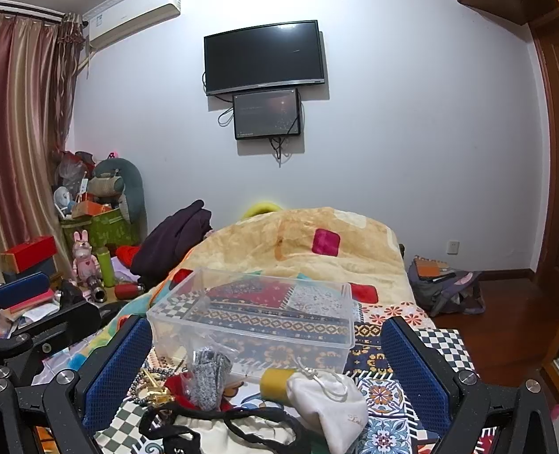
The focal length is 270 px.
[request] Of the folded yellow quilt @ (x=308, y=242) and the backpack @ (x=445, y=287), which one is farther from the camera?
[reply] The backpack.
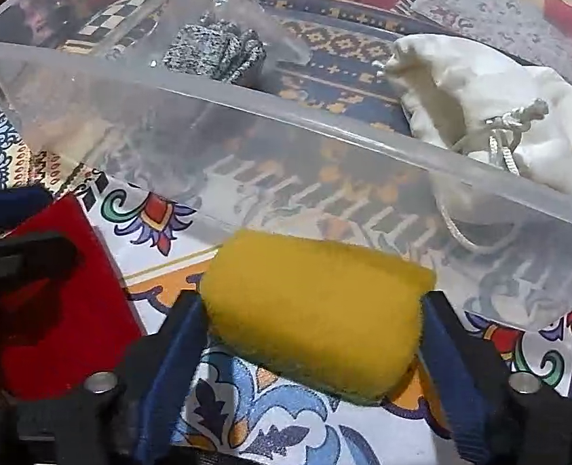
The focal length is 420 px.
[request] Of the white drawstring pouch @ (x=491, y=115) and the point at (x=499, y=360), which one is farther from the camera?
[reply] The white drawstring pouch @ (x=491, y=115).
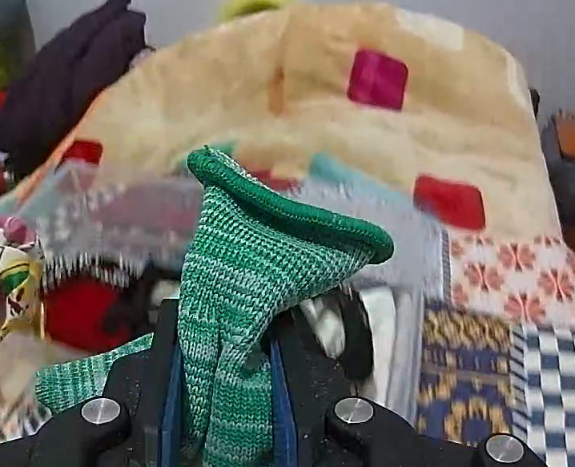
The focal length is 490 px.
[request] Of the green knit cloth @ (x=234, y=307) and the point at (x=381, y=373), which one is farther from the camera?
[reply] The point at (x=381, y=373).
